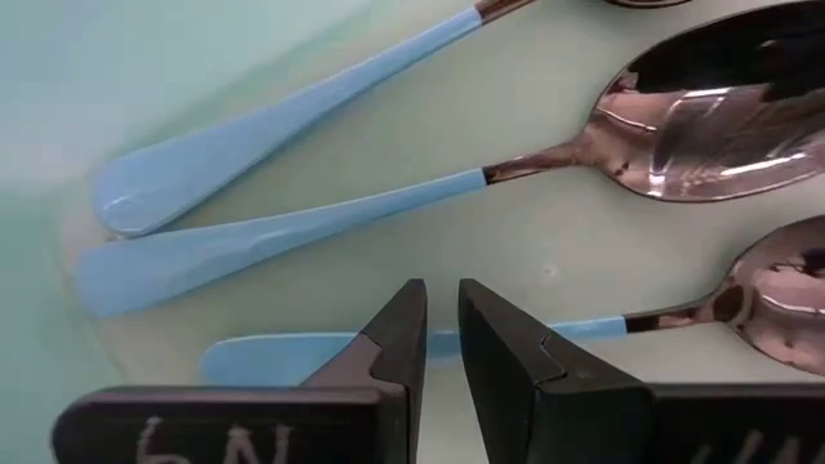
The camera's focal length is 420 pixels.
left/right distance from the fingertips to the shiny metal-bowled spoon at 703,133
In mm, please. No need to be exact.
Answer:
Right by 62 millimeters.
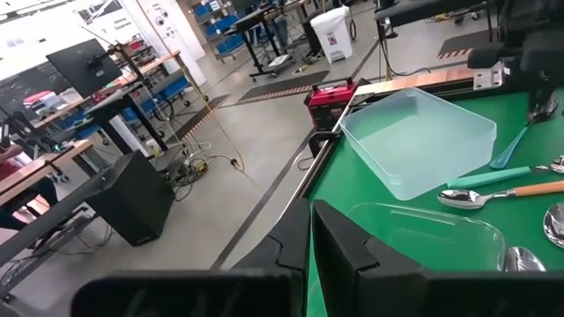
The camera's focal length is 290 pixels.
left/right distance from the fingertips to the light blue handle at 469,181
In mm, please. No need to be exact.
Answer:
Right by 276 millimeters.
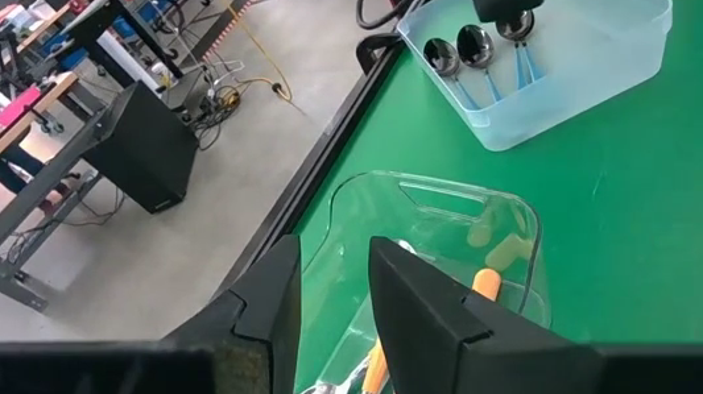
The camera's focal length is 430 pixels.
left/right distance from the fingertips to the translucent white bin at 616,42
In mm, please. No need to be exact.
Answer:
Right by 268 millimeters.
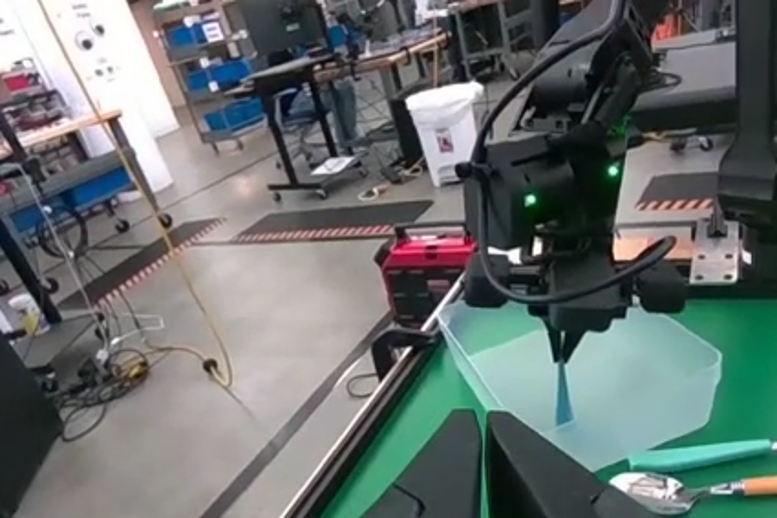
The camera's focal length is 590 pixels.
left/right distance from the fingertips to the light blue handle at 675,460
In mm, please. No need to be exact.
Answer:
Right by 188 millimeters.
